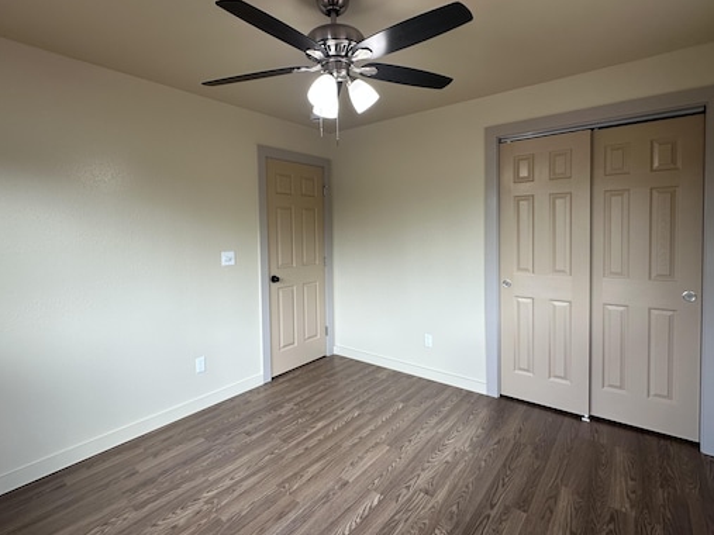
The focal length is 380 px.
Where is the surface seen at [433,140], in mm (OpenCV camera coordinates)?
(652, -1103, 3152)

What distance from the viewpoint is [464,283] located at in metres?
3.12

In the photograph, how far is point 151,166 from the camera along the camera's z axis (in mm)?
2515

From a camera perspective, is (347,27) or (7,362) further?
(7,362)

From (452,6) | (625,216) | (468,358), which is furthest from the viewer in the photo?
(468,358)

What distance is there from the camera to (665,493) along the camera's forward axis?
197 cm

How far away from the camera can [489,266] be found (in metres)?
2.94

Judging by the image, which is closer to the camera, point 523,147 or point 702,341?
point 702,341

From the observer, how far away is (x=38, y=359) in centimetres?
212

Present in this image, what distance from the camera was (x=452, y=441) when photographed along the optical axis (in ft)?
8.09

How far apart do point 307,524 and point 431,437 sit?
100cm

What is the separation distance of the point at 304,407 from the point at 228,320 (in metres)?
0.92

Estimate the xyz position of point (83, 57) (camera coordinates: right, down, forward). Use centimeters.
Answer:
(-159, -123, 209)

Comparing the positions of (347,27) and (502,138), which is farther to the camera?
(502,138)

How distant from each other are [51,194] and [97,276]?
1.75ft

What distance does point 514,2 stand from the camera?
63.9 inches

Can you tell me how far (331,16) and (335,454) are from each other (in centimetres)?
237

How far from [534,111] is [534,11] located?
1.04m

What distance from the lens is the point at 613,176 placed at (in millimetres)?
2445

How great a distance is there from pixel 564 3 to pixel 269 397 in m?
3.16

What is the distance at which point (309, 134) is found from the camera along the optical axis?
11.9 ft

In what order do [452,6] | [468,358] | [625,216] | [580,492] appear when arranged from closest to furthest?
[452,6] → [580,492] → [625,216] → [468,358]

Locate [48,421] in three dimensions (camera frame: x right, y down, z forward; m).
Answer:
(-1.75, 0.86, 2.18)
